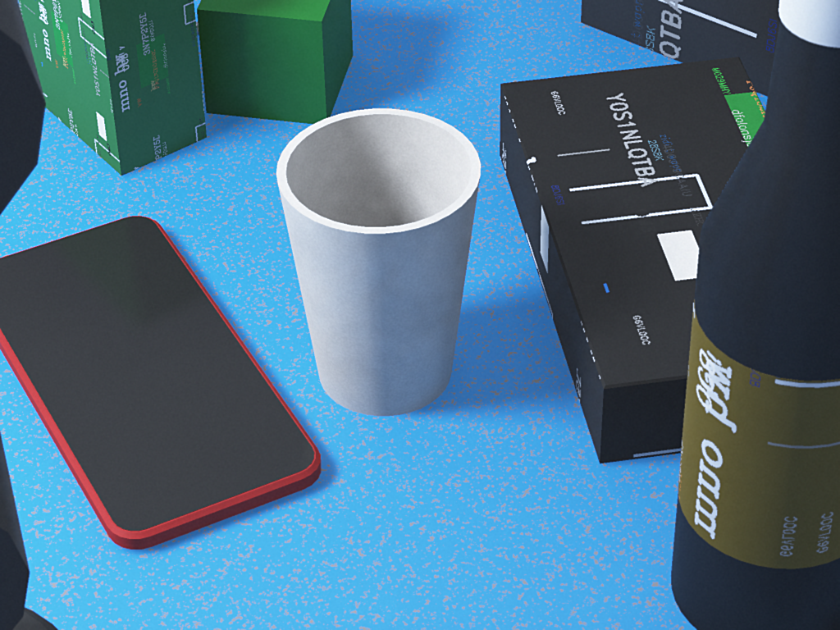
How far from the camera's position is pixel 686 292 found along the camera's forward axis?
773mm

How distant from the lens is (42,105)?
18.97 inches

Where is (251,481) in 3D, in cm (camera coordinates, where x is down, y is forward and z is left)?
(5.4, 74.7, 5.5)

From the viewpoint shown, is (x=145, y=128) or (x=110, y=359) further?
(x=145, y=128)

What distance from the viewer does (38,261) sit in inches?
32.80

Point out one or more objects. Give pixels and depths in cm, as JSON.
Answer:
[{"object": "cube", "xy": [274, 57], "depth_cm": 88.9}, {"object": "cup", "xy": [381, 274], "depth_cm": 72.9}]

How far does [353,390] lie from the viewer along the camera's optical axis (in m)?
0.775

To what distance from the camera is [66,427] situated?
2.517 feet

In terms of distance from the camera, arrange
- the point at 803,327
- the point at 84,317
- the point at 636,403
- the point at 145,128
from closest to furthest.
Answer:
the point at 803,327 < the point at 636,403 < the point at 84,317 < the point at 145,128

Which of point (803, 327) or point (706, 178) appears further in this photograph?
point (706, 178)

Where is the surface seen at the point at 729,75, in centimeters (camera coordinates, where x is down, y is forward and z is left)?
(-9.0, 86.7, -11.7)

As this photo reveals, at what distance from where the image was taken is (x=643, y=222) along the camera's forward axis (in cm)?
80.1

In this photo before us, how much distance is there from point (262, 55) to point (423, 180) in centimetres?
14.4

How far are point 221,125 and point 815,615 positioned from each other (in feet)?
1.109

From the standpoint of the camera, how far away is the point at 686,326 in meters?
0.760

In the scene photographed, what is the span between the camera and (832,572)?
0.678 metres

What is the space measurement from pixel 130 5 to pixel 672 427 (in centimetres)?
25.6

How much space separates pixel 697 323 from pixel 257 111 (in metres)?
0.313
